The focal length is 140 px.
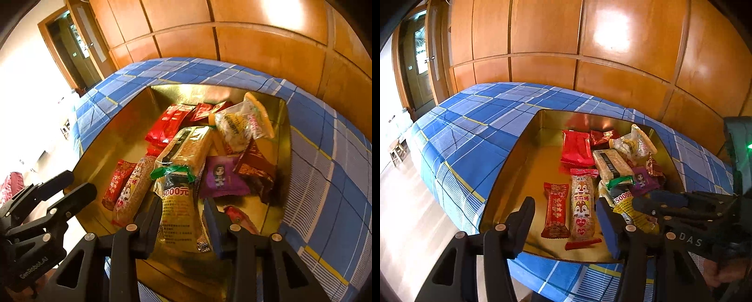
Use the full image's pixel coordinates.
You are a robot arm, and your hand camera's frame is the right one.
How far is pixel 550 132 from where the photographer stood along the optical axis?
32.5 cm

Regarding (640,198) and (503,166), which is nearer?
(640,198)

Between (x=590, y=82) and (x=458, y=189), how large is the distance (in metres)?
0.57

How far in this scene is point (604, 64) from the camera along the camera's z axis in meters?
0.44

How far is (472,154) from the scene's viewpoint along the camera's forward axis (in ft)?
0.85

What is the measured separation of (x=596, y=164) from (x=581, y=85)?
17.73 inches

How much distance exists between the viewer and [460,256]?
45mm

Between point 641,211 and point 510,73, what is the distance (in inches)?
32.13

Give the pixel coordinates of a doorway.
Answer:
[419,58]

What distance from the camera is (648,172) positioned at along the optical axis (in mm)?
212

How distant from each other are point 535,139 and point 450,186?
7.97 inches

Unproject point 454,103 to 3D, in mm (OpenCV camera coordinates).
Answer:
(-510, -273, 471)

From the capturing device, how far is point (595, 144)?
0.28 metres

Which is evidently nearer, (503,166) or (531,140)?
(503,166)

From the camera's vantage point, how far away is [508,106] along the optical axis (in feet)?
1.36

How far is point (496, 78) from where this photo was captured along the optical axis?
0.67 metres

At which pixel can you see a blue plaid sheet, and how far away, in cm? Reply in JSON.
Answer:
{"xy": [473, 130], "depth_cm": 32.1}

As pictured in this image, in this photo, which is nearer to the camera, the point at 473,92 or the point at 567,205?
the point at 567,205

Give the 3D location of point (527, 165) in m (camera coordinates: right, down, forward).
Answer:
(-0.066, 0.006, 0.253)
